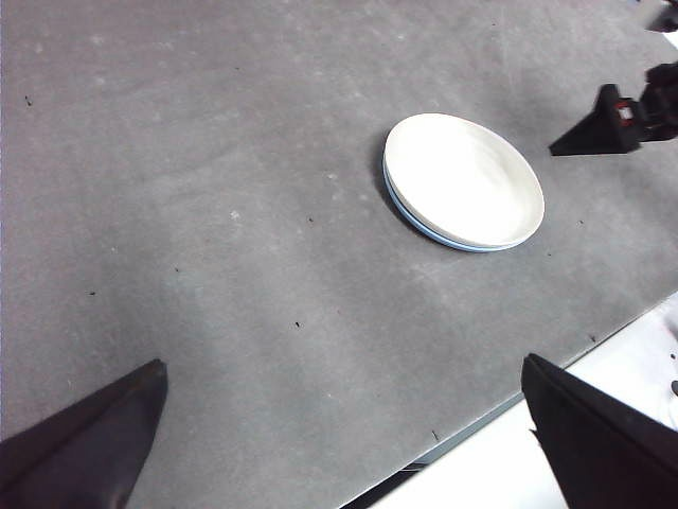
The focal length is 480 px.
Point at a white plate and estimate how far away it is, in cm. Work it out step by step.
Location: (463, 179)
Edge pixels: (383, 156), (543, 214)
Size in pixels = √((543 - 383)² + (214 - 156)²) = 170 px
Physical size ≈ 19.9 cm
Distance = focal length · physical size / size in pixels = 480 · 19.9 / 170 = 56.2 cm
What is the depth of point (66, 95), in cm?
52.4
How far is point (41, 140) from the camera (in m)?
0.489
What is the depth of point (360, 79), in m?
0.651
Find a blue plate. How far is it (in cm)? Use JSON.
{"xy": [445, 242], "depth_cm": 52.3}
